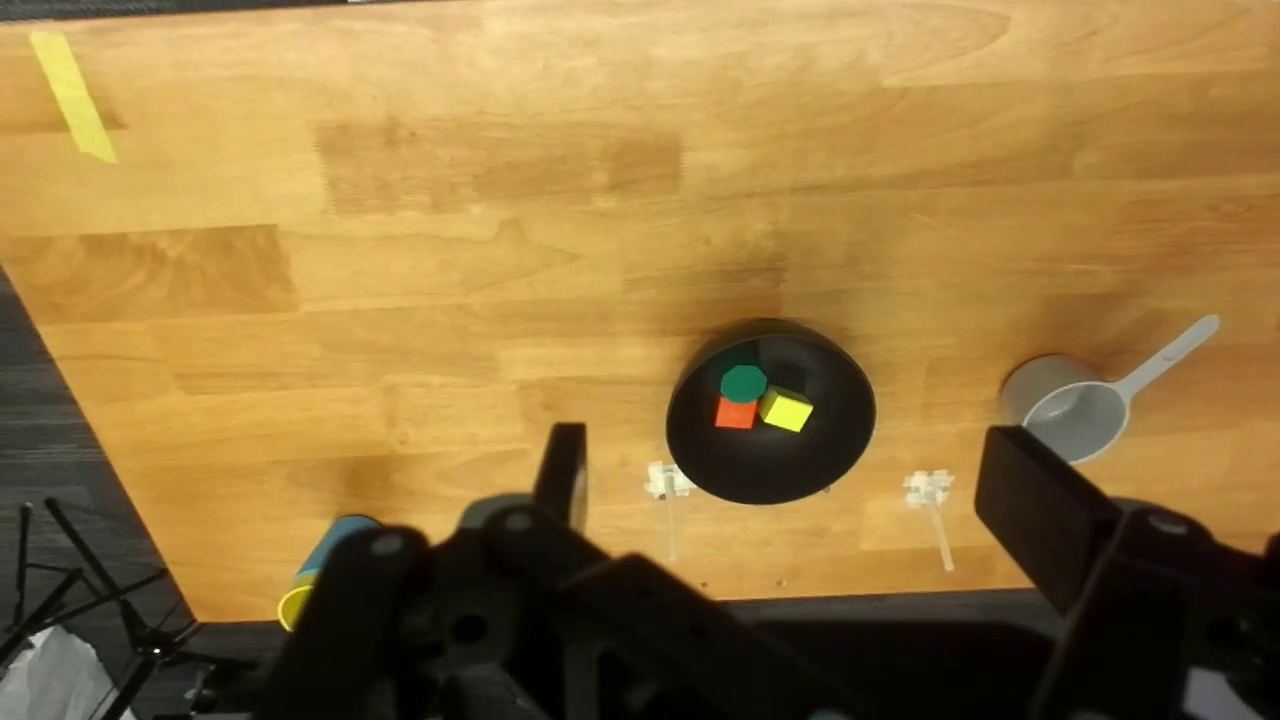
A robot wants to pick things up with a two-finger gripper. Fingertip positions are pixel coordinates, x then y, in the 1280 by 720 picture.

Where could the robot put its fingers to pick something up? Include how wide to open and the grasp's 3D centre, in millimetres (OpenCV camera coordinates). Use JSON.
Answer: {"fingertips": [[758, 435], [775, 364]], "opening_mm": 76, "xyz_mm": [111, 32, 655]}

